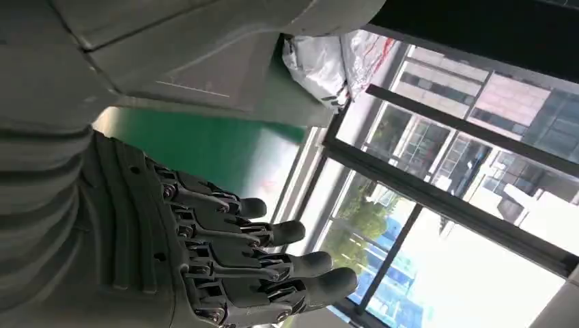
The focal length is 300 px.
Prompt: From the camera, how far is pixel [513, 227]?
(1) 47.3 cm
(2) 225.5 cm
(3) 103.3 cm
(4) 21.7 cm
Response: 2

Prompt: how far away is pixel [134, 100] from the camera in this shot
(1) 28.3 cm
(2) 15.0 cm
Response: 1

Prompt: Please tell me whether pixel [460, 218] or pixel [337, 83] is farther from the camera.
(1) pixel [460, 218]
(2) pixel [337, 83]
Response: 1

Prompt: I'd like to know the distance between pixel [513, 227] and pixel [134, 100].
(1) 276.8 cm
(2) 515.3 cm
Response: 1

